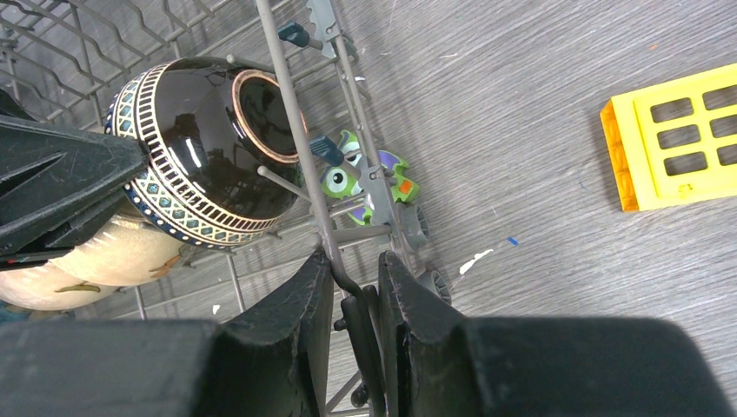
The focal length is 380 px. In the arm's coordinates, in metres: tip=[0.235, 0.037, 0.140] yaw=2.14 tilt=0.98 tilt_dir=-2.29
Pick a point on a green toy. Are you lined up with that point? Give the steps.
Green toy: at (341, 187)
Going straight down, the gripper lands at: (428, 247)
Gap right in the image: about -0.060 m
Gap up in the image: about 0.044 m
Image right, in the arm's axes = (cos(yaw), sin(yaw)) = (cos(2.14), sin(2.14)) = (-0.539, 0.842)
Image up, in the arm's axes = (-sin(yaw), cos(yaw)) = (-0.842, -0.539)
Move = gap right * image right + gap up * image up = -0.060 * (-0.539, 0.842) + 0.044 * (-0.842, -0.539) = (-0.005, -0.074) m
Target = tip + move = (0.235, 0.037) + (-0.005, -0.074) = (0.230, -0.037) m
Length of the move = sqrt((-0.005)^2 + (-0.074)^2) = 0.074 m
Lined up (within 0.02 m)? 0.074 >= 0.02, so no
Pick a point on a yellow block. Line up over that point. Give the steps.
Yellow block: at (654, 187)
Going straight down, the gripper lands at: (428, 247)
Gap right in the image: about 0.126 m
Gap up in the image: about 0.033 m
Image right, in the arm's axes = (cos(yaw), sin(yaw)) = (cos(2.14), sin(2.14)) = (-0.539, 0.842)
Image up, in the arm's axes = (-sin(yaw), cos(yaw)) = (-0.842, -0.539)
Move = gap right * image right + gap up * image up = 0.126 * (-0.539, 0.842) + 0.033 * (-0.842, -0.539) = (-0.096, 0.088) m
Target = tip + move = (0.235, 0.037) + (-0.096, 0.088) = (0.139, 0.125) m
Length of the move = sqrt((-0.096)^2 + 0.088^2) = 0.130 m
Lined up already (within 0.02 m)? 0.130 >= 0.02, so no
